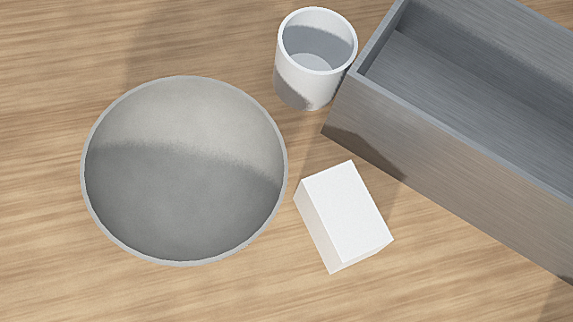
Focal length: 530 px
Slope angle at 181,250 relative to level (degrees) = 49
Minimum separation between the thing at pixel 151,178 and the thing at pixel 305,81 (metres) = 0.038
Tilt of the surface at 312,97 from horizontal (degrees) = 88
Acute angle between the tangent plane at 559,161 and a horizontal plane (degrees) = 0
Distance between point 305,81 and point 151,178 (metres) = 0.142
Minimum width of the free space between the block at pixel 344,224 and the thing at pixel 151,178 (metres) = 0.012
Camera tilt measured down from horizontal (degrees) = 66
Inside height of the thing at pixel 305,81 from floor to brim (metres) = 0.057
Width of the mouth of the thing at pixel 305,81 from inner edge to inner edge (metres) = 0.057
